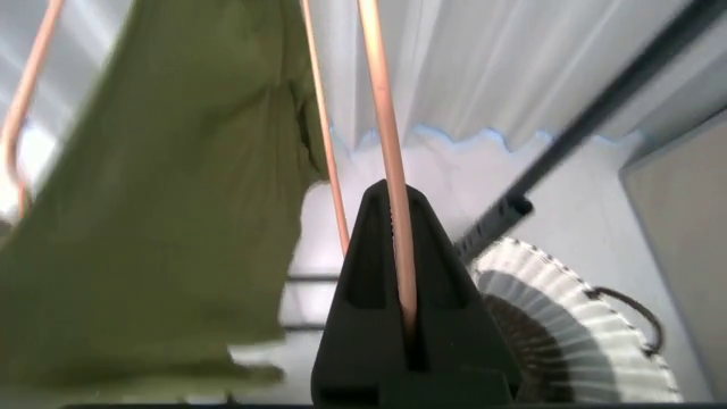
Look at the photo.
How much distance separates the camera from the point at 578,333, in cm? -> From the viewpoint of this photo, the point at 578,333 is 83.4 centimetres away.
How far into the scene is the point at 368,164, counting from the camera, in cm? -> The depth of the point at 368,164 is 131.8 centimetres.
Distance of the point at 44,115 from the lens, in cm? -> From where the picture was taken, the point at 44,115 is about 116.9 centimetres away.
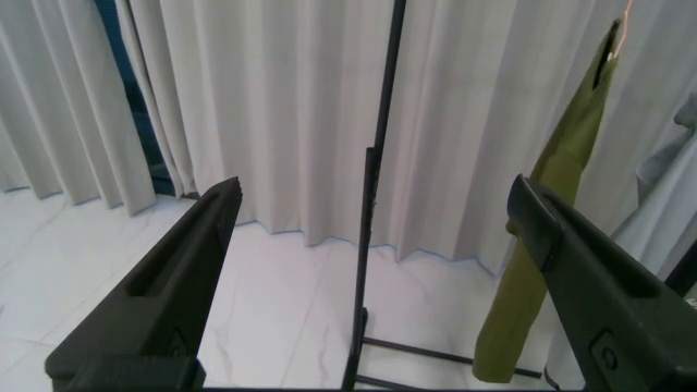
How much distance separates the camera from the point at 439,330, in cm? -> From the viewpoint of this photo, the point at 439,330 is 127.2 centimetres away.
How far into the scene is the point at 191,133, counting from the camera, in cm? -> The depth of the point at 191,133 is 156.0 centimetres.
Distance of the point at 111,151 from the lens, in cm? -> From where the picture was taken, the point at 111,151 is about 156.3 centimetres away.
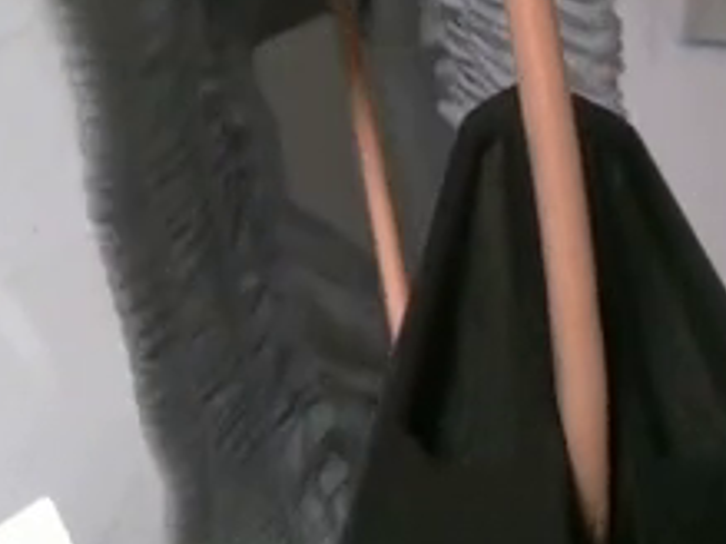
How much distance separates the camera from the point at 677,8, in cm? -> From the viewpoint of this photo, the point at 677,8 is 165.4 centimetres away.
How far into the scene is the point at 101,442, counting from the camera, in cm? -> The depth of the point at 101,442 is 140.5 centimetres.
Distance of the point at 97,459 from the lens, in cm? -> From where the picture was taken, the point at 97,459 is about 139.2 centimetres away.
